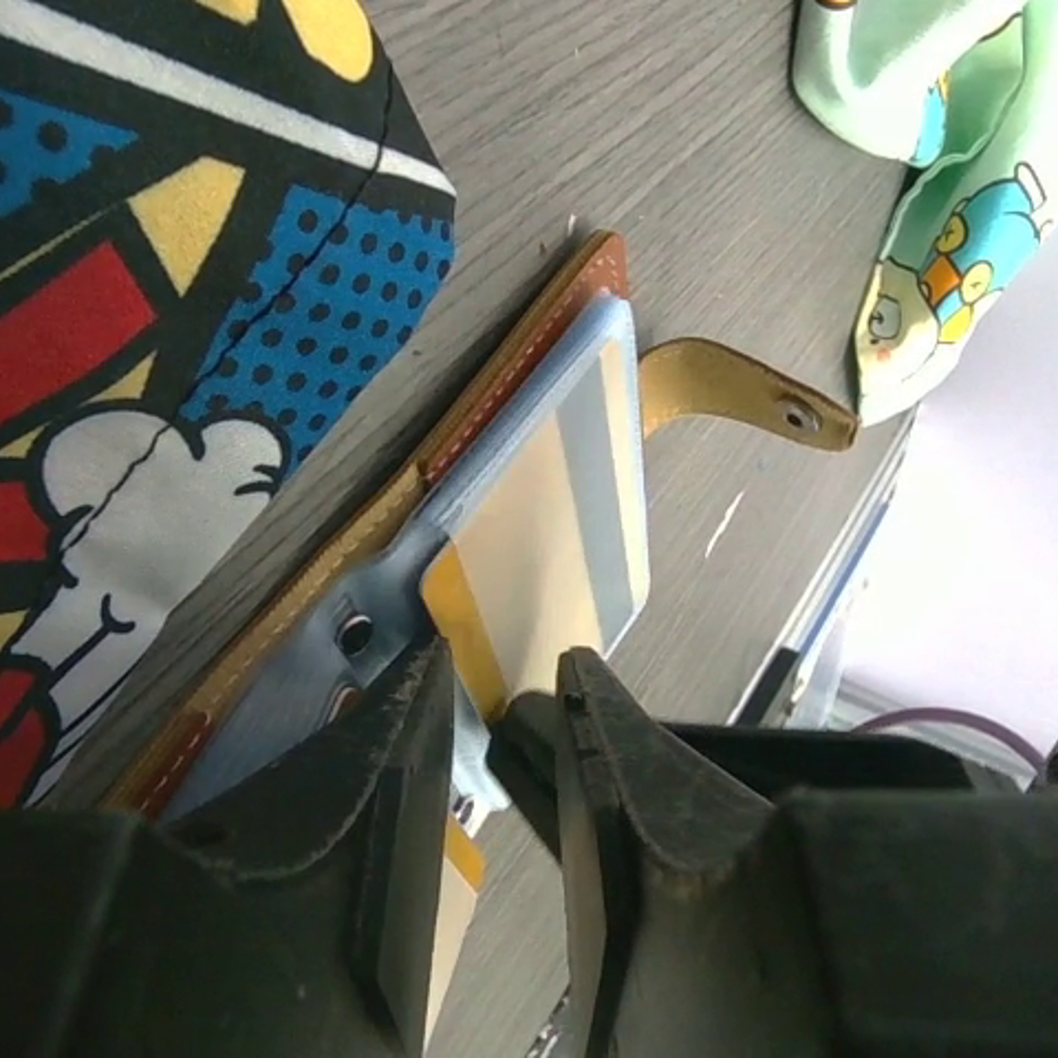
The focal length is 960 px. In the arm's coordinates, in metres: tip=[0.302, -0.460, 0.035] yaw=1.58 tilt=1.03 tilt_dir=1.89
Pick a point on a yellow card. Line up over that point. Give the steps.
Yellow card: at (558, 521)
Going straight down, the gripper lands at: (472, 639)
Offset right in the picture ≈ 0.026 m
Offset up in the picture ≈ 0.008 m
Picture right, in the arm's axes = (cos(yaw), sin(yaw)) = (cos(1.58), sin(1.58)) = (-0.009, 1.000)
Picture up, in the arm's axes = (-sin(yaw), cos(yaw)) = (-1.000, -0.009)
Move = offset right · picture right + offset up · picture up = 0.026 · (-0.009, 1.000) + 0.008 · (-1.000, -0.009) = (-0.008, 0.026) m
Target = tip + move = (0.302, -0.460) + (-0.008, 0.026) = (0.294, -0.434) m
Length of the move = √((-0.008)² + 0.026²) = 0.027 m
Lined up before the move (within 0.02 m)? 0.027 ≥ 0.02, so no
